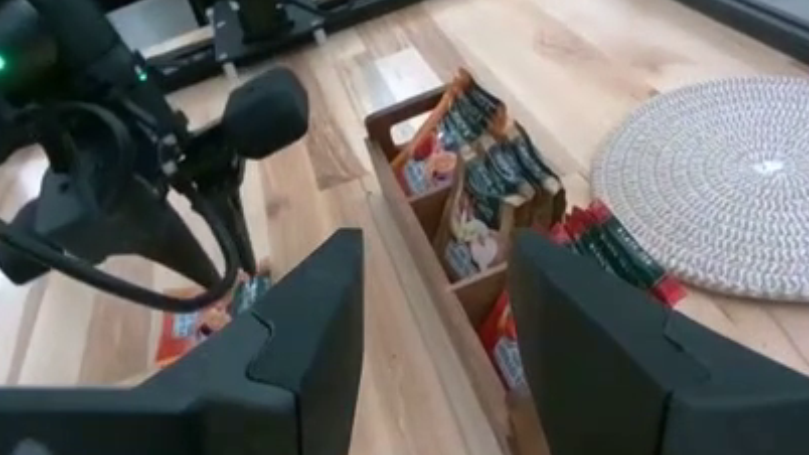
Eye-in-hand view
**Question:** How far must the arm move sideways so the gripper is aligned with the wooden tray near (463, 298)? In cm, please.
**Answer:** right 3.3 cm

**Question:** What is the forward (approach-axis) distance from the jaw tips to the wooden tray near (463, 298)? In cm, please.
**Answer:** 17.3 cm

**Question:** Tell me whether the wooden tray near (463, 298) is above or below the gripper axis in the wrist view, and how far. In cm, please.
**Answer:** down 12.8 cm

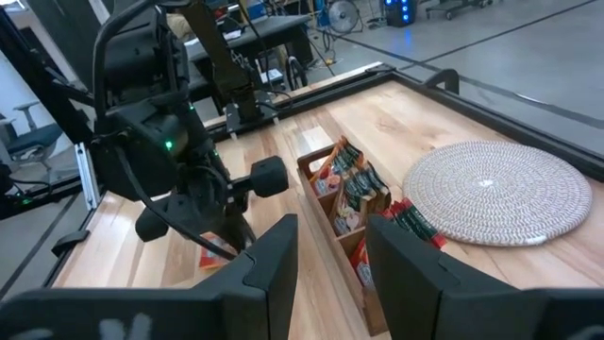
**Question:** How far must the arm move sideways so the gripper is aligned with the wooden tray near (343, 244)? In cm, please.
**Answer:** right 3.1 cm

**Question:** What is the forward (approach-axis) distance from the jaw tips to the wooden tray near (343, 244)? In cm, please.
**Answer:** 17.4 cm

**Question:** Tell me whether the wooden tray near (343, 244) is above or below the gripper axis in the wrist view, and how far. In cm, please.
**Answer:** down 12.5 cm

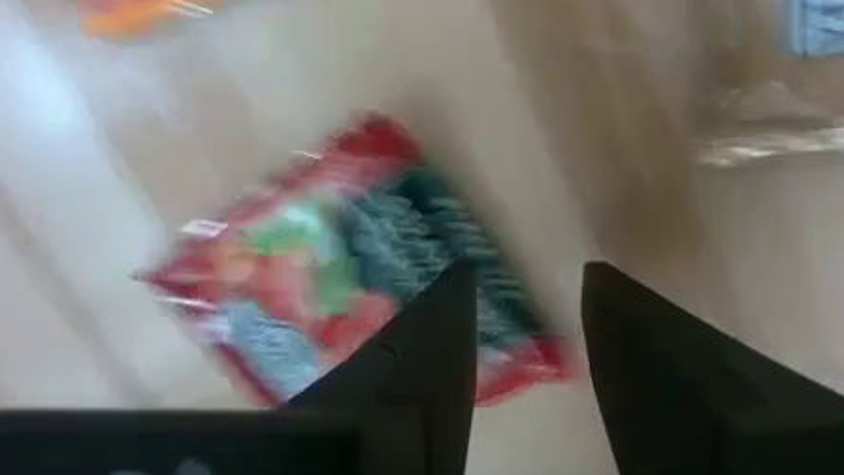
**Question:** How far must the arm move sideways so the gripper is aligned with the red strawberry sachet near (291, 274)? In cm, please.
**Answer:** left 4.9 cm

**Question:** What is the forward (approach-axis) distance from the jaw tips to the red strawberry sachet near (291, 274)? In cm, please.
**Answer:** 2.1 cm

